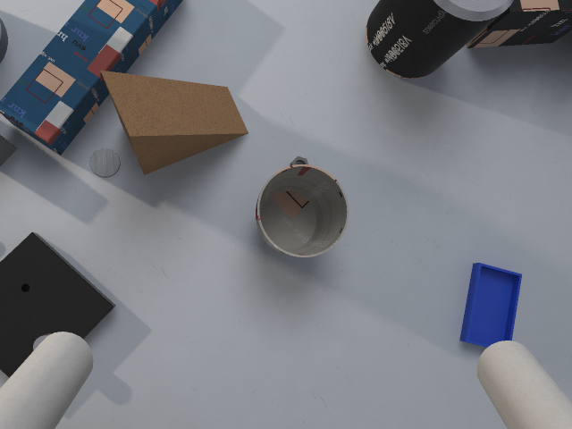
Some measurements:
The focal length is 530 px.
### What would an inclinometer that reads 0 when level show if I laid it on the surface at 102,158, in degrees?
roughly 0°

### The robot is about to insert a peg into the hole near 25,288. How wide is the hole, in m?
roughly 0.006 metres

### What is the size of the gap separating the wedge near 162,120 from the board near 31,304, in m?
roughly 0.083 metres

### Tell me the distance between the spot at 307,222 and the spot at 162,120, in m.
roughly 0.144 metres

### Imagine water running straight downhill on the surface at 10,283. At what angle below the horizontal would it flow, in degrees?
roughly 0°

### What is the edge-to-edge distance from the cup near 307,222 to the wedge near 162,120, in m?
roughly 0.049 metres

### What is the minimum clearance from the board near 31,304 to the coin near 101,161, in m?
roughly 0.059 metres

